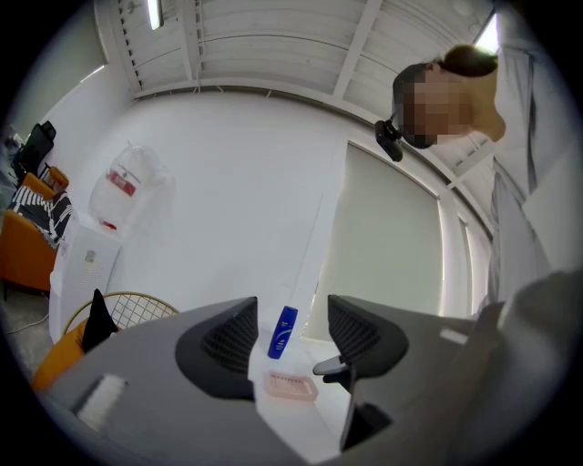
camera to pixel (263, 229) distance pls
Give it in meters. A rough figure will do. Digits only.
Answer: 0.64
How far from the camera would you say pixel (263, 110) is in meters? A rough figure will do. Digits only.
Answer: 1.08
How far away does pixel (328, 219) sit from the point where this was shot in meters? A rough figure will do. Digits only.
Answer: 0.72
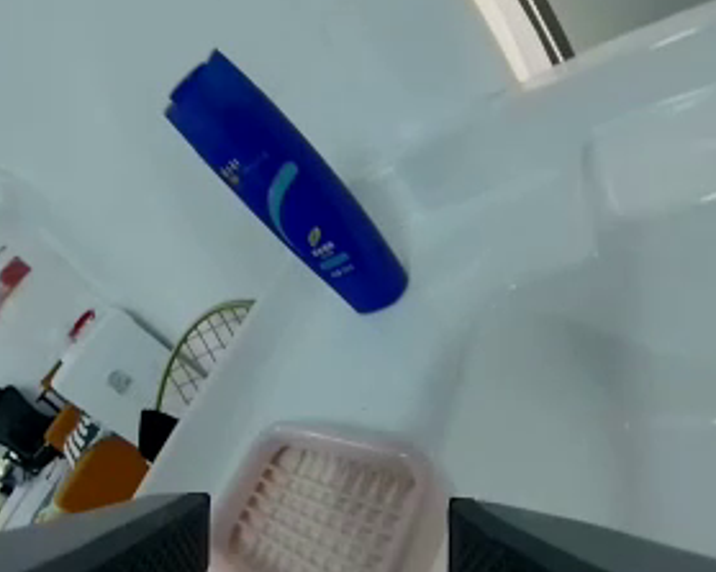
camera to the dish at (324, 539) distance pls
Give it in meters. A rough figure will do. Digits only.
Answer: 0.15
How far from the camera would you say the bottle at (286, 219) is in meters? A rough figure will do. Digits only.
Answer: 0.22
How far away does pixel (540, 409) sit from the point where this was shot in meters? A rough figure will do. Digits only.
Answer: 0.15
